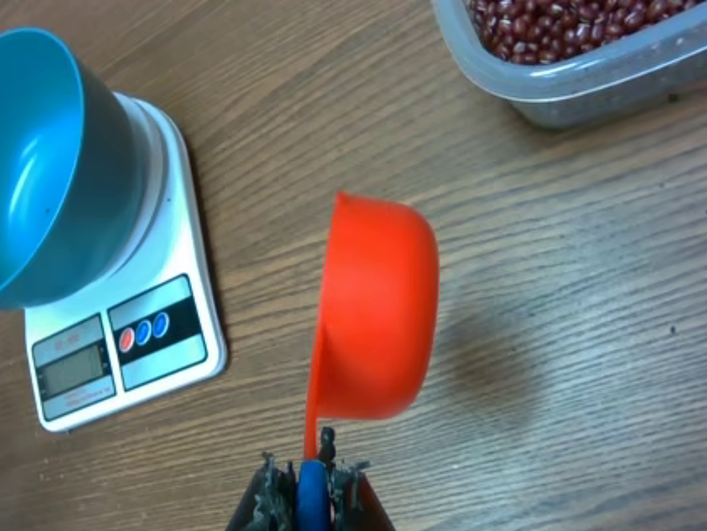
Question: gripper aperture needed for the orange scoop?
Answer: About 2.8 cm

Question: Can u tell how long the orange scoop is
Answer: About 5.5 cm

